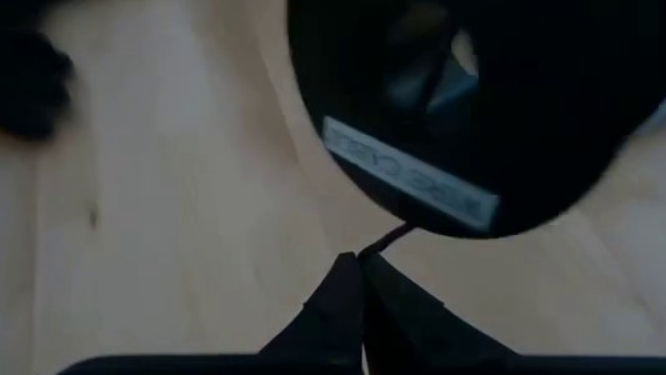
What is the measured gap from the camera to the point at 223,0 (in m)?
0.33

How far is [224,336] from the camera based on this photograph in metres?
0.20

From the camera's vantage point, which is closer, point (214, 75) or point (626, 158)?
point (626, 158)

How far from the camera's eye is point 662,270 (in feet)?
0.64

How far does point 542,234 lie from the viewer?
20.9 centimetres

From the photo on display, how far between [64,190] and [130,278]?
8.6cm

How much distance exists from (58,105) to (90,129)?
33mm

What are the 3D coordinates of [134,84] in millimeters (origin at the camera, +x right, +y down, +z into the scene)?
(-147, -76, 297)

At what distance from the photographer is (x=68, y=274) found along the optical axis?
0.23m

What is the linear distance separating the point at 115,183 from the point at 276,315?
0.14m

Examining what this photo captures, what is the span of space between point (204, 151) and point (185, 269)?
0.08m

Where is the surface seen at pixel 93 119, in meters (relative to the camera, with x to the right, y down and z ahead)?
(-0.172, -0.049, 0.286)

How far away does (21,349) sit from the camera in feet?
0.69

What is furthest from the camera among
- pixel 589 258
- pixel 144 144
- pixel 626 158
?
pixel 144 144

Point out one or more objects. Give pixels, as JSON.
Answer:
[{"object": "puck", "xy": [482, 88]}, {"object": "wire", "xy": [387, 240]}]

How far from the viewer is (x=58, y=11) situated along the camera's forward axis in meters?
0.35

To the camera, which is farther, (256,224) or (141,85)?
(141,85)

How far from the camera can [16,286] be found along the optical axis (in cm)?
22.8
